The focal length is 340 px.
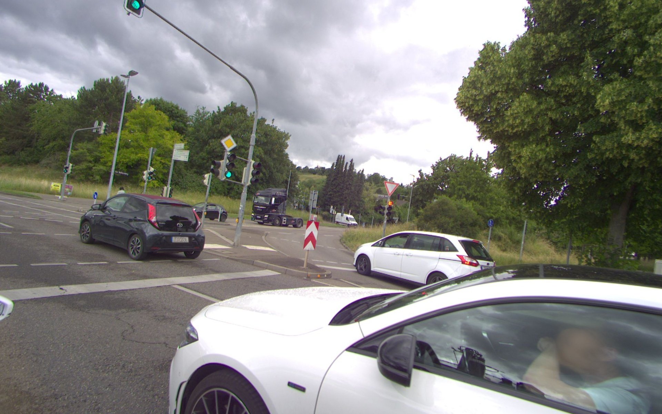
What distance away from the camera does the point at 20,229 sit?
31.8 feet

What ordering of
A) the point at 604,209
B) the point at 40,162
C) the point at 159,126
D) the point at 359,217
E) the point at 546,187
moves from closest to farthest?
1. the point at 604,209
2. the point at 546,187
3. the point at 159,126
4. the point at 40,162
5. the point at 359,217

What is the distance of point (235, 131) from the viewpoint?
5528 cm

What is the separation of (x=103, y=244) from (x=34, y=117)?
61.7 metres

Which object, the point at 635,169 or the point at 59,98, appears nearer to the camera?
the point at 635,169

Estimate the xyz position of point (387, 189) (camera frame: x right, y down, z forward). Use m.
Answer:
(2.88, -1.35, 17.89)

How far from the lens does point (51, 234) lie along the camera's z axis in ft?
31.3

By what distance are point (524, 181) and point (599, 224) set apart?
2.70 meters

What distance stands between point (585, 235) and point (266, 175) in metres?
57.0

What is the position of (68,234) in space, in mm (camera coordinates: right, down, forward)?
(-7740, 518, 9991)

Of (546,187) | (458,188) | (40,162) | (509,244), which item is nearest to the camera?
(546,187)

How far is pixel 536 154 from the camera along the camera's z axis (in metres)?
9.50

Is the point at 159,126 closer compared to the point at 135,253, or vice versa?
the point at 135,253

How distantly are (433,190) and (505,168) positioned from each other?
33.8m

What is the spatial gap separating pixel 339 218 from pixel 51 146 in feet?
163

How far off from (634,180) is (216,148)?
2144 inches

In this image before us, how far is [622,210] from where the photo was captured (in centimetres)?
1017

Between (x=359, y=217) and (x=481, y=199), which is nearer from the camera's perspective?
(x=481, y=199)

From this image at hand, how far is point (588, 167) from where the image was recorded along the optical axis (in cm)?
964

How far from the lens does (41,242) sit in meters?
8.23

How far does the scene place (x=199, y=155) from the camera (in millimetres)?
55269

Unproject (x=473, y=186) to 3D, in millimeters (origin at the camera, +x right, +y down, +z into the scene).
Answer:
(13854, -2826, 33523)

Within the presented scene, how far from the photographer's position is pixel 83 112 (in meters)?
48.6
